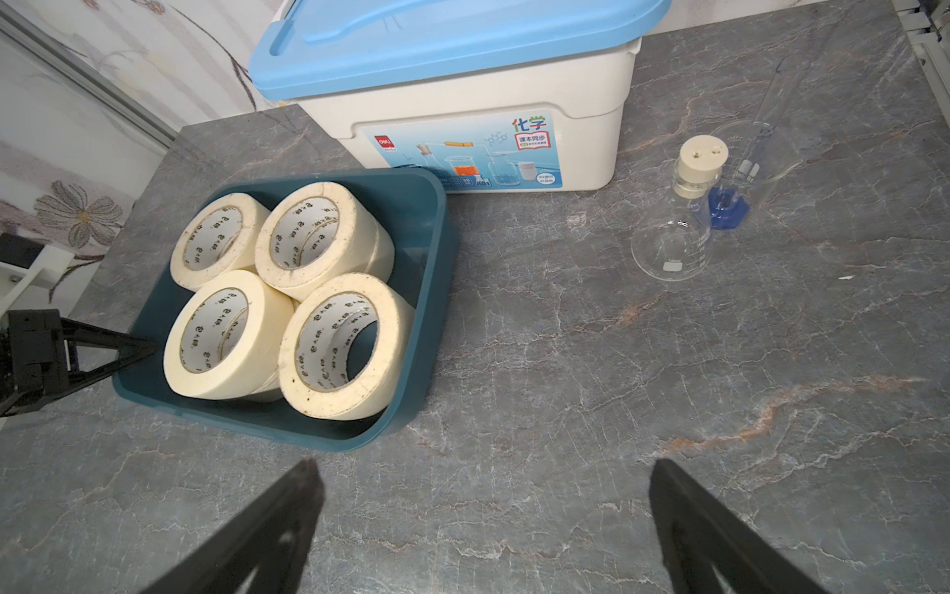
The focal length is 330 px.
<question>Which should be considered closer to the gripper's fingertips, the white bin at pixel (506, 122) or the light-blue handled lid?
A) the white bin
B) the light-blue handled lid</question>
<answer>A</answer>
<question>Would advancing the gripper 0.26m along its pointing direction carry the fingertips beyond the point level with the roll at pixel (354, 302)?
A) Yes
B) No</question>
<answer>A</answer>
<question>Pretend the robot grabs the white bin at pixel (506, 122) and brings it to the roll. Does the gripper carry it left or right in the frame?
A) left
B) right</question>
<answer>A</answer>
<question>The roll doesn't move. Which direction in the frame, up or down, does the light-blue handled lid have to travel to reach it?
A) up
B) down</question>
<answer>B</answer>
